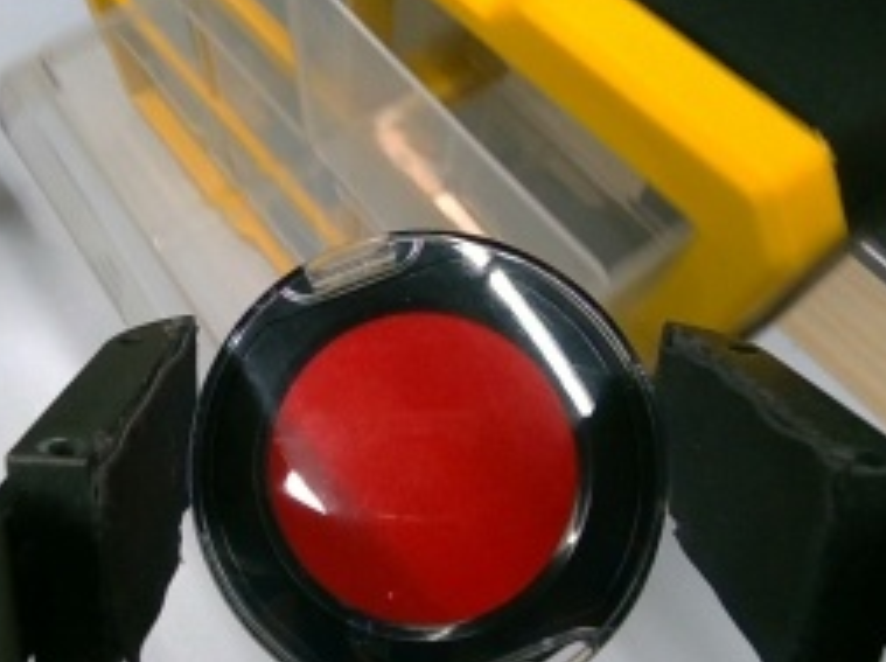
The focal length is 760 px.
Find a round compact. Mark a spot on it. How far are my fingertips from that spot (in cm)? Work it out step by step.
Where the fingertips would meet: pixel (409, 355), depth ~ 11.2 cm
Round compact: pixel (428, 467), depth ~ 8.3 cm
Forward = object depth - fingertip depth = 8.3 - 11.2 = -2.9 cm
Right of the fingertips ~ 0.0 cm
Down from the fingertips ~ 1.1 cm
Distance = sqrt(forward**2 + right**2 + down**2) = sqrt((-2.9)**2 + 0.0**2 + 1.1**2) = 3.1 cm
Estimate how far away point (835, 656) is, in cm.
6.8
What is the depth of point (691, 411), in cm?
8.9
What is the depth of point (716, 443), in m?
0.08
